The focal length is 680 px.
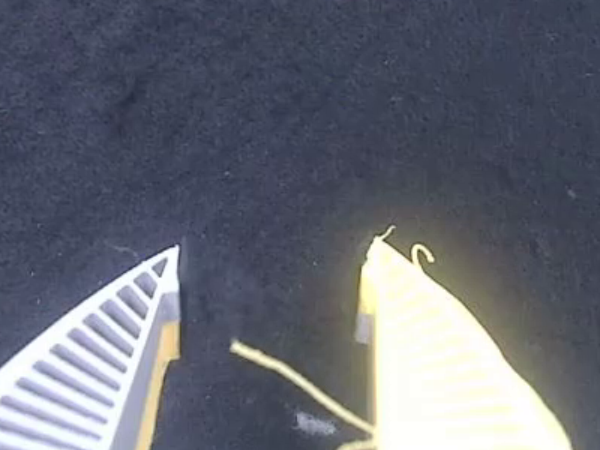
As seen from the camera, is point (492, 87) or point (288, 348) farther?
point (492, 87)

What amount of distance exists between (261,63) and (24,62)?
0.271ft

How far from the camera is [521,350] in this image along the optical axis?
0.833 ft

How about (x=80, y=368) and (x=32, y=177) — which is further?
(x=32, y=177)

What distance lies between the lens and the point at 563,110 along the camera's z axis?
11.28 inches

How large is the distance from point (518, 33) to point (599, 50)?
4.0 cm

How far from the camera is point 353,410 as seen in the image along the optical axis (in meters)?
0.23

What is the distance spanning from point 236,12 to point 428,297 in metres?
0.16

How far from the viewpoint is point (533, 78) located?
285 millimetres

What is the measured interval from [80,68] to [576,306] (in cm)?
20.1

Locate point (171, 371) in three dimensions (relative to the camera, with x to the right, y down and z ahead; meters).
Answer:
(-0.040, 0.045, 0.213)

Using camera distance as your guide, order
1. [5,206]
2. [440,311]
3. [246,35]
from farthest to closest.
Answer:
1. [246,35]
2. [5,206]
3. [440,311]

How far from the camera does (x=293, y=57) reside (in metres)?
0.25

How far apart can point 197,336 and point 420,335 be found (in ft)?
0.40

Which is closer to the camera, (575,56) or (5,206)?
(5,206)

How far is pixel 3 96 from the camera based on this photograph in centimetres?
21.5

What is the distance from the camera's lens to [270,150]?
240mm

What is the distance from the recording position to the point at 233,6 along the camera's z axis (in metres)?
0.25

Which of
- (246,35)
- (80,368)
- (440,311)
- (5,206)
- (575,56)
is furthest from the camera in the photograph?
(575,56)

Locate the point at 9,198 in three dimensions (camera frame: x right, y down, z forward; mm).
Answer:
(-91, -8, 208)

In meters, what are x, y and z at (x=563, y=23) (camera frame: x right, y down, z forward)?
(0.114, -0.088, 0.298)

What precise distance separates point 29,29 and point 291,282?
0.12 metres

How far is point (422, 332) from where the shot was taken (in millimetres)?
112
